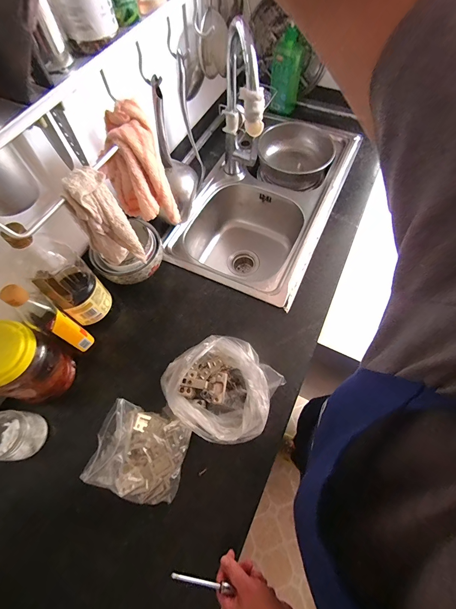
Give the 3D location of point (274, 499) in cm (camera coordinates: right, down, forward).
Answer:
(18.4, 77.4, 111.8)

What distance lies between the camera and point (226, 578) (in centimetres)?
40.6

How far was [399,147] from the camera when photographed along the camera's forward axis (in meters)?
0.16

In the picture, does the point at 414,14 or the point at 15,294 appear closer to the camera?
the point at 414,14

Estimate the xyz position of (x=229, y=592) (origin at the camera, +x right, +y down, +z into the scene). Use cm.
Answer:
(0.2, 40.0, 39.2)

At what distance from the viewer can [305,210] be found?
0.84m

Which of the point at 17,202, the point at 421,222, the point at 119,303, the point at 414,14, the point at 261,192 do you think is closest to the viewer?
the point at 414,14

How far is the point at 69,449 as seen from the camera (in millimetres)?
576

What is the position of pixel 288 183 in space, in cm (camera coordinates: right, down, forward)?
(20.5, -40.8, 94.9)

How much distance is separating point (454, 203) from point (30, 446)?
733 millimetres

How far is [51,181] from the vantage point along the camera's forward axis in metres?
0.54

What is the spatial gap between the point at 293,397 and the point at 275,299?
0.23m

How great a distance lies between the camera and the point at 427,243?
6.92 inches

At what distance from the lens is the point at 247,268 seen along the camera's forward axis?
40.51 inches

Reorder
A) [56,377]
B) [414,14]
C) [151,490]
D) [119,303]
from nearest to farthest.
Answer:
[414,14]
[151,490]
[56,377]
[119,303]

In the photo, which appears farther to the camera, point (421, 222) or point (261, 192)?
point (261, 192)

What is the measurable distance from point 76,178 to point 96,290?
264mm

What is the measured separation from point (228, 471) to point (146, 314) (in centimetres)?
39.5

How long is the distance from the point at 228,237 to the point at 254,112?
0.52 meters

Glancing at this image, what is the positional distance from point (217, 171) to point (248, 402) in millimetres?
740

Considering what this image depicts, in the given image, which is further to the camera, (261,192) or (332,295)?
(261,192)

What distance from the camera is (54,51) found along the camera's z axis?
39.5 cm

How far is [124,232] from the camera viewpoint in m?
0.52
